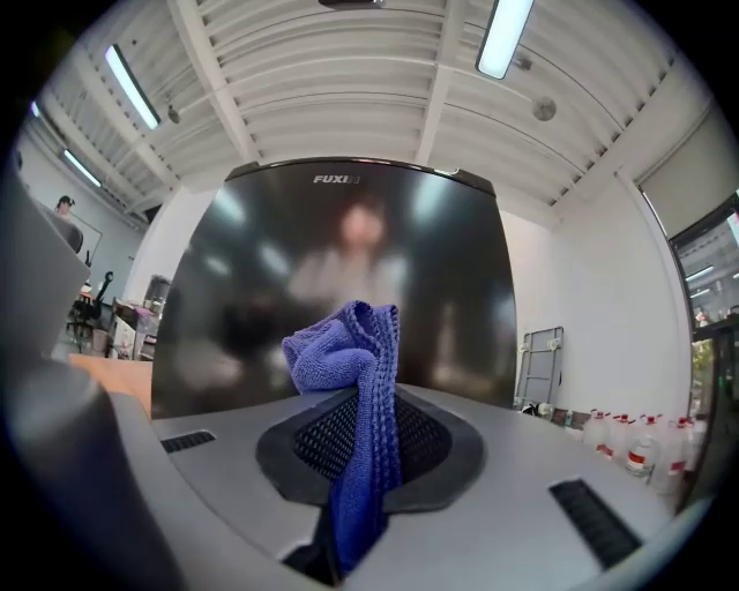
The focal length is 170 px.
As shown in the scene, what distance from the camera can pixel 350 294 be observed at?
5.45 inches

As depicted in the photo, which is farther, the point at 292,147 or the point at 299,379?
the point at 292,147

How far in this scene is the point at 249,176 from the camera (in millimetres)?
185

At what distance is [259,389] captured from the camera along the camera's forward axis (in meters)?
0.12

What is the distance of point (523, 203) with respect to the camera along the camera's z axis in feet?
5.20

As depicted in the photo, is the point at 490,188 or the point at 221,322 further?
the point at 490,188

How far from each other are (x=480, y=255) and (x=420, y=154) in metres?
1.78

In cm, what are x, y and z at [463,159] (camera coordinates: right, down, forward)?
(94.7, -147.1, 146.0)

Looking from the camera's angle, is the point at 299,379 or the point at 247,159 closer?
the point at 299,379

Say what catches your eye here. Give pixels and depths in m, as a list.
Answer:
- bunched cloth (352, 371): 0.093 m

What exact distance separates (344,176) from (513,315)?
0.23 m

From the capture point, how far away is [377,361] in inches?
3.74

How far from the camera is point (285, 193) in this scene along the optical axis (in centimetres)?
16.6

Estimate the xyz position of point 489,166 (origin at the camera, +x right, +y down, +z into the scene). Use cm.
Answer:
(125.2, -143.6, 144.6)

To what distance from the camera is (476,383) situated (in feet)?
0.41

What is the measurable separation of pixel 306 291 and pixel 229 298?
80 mm

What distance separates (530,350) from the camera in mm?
1867

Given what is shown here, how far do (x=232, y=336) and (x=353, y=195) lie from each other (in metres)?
0.18
